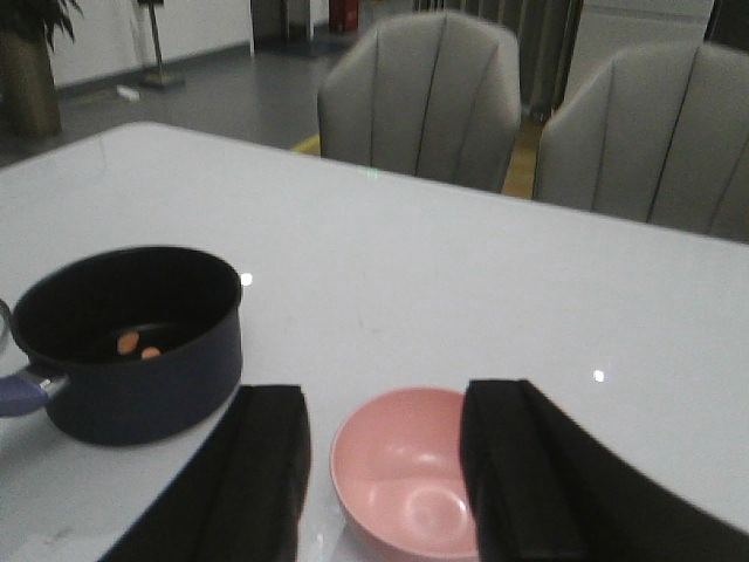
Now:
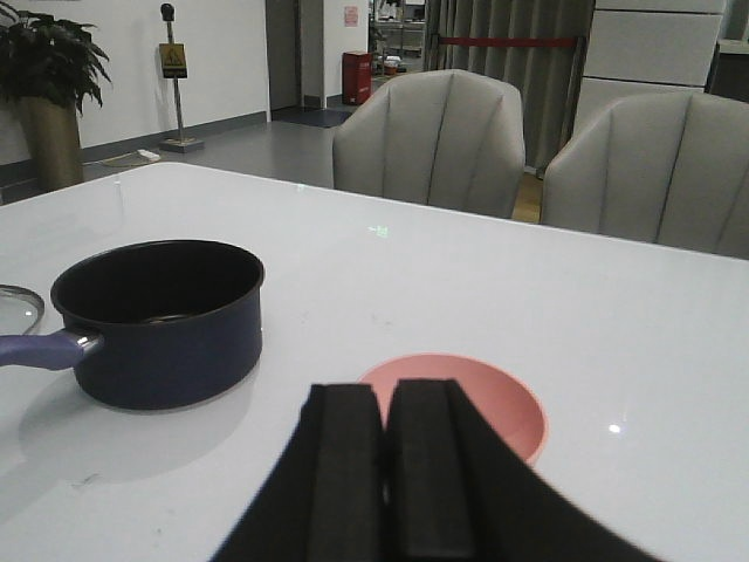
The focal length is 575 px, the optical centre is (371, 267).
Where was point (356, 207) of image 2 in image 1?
[342, 181]
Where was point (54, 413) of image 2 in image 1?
[24, 450]
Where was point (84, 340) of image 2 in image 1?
[48, 382]
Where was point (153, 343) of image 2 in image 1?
[123, 384]
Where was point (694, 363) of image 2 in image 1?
[690, 374]
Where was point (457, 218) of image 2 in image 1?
[448, 193]
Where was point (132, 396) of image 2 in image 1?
[105, 433]
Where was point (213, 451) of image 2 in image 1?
hidden
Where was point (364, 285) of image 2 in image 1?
[350, 280]
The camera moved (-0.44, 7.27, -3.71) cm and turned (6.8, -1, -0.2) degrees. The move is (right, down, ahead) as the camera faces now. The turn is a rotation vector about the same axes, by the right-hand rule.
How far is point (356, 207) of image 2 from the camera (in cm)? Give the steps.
In image 1: (342, 181)
Lens distortion: small
Corrected for the turn = (342, 181) rotated by (-6.8, 1, 0.2) degrees = (352, 250)
Shift in y = 250 − 207 = 43 px
Pixels from centre = 250 − 267 = -17 px
Depth = (focal length × move down − pixels from centre × move ahead) ÷ shift = (575 × 7.27 − (-17) × (-3.71)) ÷ 43 = (4180.25 − 63.07) ÷ 43 = 4117.18 ÷ 43 = 95.7 cm
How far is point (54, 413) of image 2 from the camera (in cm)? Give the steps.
In image 1: (24, 450)
Lens distortion: small
Corrected for the turn = (24, 450) rotated by (-6.8, 1, 0.2) degrees = (21, 525)
Shift in y = 525 − 413 = 112 px
Pixels from centre = 525 − 267 = 258 px
Depth = (focal length × move down − pixels from centre × move ahead) ÷ shift = (575 × 7.27 − 258 × (-3.71)) ÷ 112 = (4180.25 − (-957.18)) ÷ 112 = 5137.43 ÷ 112 = 45.9 cm
